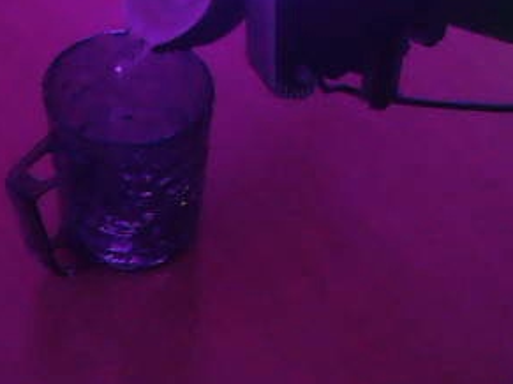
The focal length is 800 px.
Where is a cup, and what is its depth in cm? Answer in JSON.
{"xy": [129, 108], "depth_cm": 41.2}
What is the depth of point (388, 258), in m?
0.43
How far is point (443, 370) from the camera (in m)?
0.39
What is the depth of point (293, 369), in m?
0.38
